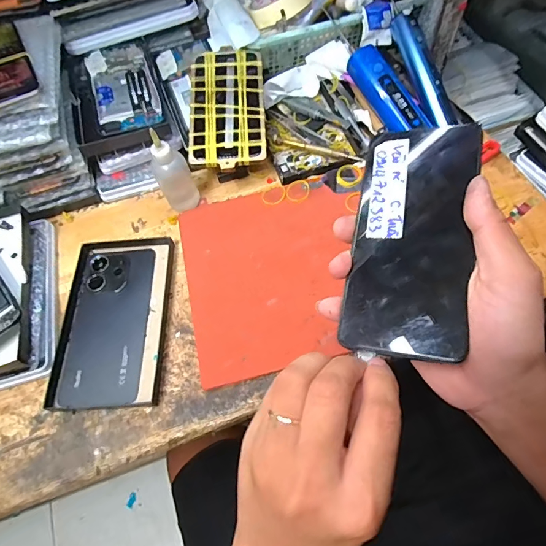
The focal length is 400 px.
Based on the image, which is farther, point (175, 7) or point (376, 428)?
point (175, 7)

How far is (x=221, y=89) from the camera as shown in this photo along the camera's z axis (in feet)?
1.512

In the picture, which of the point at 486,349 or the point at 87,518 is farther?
the point at 87,518

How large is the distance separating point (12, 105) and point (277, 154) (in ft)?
0.882

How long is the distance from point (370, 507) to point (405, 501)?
287mm

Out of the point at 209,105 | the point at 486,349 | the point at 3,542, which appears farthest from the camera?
the point at 3,542

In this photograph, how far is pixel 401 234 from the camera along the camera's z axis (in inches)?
10.35

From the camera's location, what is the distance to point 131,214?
45.9 cm

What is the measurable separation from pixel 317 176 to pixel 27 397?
366 millimetres

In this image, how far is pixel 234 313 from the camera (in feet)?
1.265

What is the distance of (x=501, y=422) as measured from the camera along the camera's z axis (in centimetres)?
24.1

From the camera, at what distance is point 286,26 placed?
0.497m

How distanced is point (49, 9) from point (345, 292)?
0.469m

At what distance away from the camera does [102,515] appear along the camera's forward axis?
0.924 m

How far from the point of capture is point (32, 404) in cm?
36.1

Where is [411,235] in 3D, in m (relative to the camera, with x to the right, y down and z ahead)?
(0.091, -0.025, 0.261)

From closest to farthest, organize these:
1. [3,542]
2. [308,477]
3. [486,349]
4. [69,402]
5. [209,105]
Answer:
[308,477] < [486,349] < [69,402] < [209,105] < [3,542]

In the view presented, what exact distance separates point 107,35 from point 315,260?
0.384 m

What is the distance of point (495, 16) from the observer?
2.323ft

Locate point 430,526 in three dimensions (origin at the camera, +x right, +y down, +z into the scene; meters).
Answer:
(0.161, 0.257, 0.405)

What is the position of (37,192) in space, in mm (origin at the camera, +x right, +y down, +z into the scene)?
(-256, -87, 434)

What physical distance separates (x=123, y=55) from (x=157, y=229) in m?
0.231

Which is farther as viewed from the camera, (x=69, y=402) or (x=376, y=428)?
(x=69, y=402)
